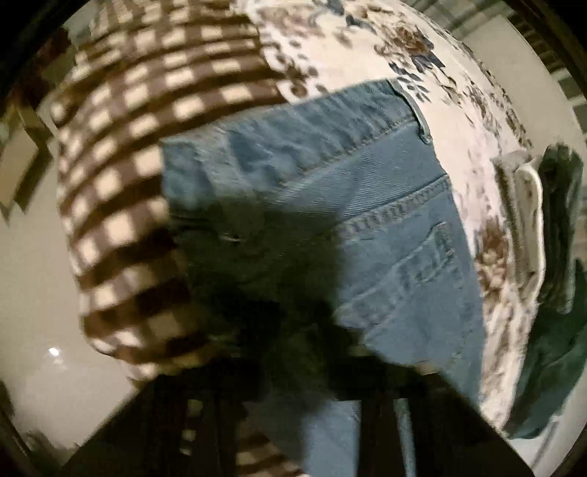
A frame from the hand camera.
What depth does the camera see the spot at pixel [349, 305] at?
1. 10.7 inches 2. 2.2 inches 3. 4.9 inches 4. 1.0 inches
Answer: 3.
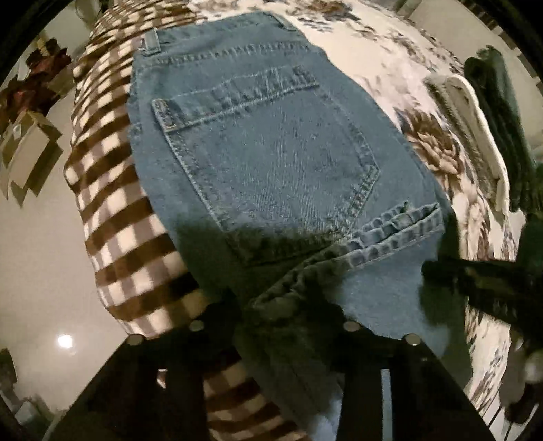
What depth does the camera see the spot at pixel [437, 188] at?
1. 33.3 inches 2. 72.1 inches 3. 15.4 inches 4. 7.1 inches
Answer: 4.
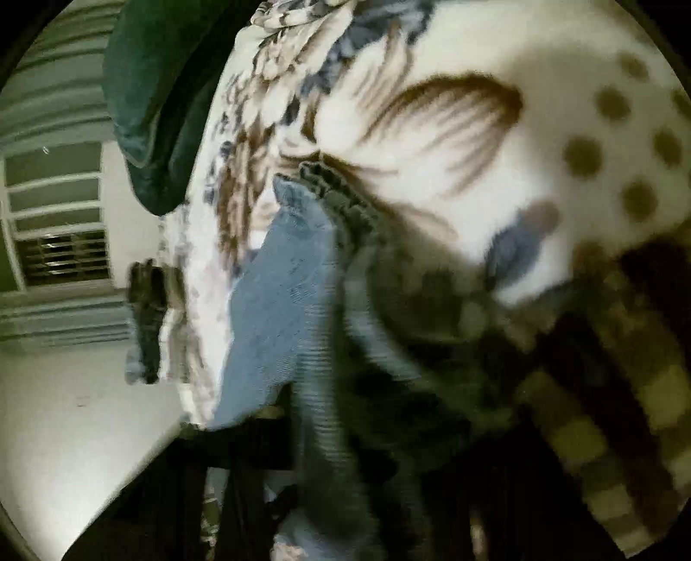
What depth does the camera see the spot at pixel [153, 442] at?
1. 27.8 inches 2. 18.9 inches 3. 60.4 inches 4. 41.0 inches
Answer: 3.
